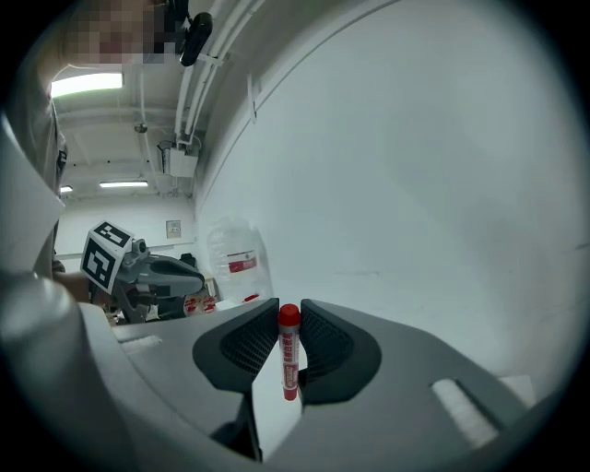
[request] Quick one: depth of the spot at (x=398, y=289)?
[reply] Roughly 31.4 centimetres
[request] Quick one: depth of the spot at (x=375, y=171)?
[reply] Roughly 33.7 centimetres
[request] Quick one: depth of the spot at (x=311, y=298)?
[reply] Roughly 55.9 centimetres
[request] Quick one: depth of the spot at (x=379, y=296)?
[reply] Roughly 35.5 centimetres
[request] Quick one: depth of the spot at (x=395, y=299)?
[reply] Roughly 32.0 centimetres
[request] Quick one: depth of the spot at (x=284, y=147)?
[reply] Roughly 60.3 centimetres
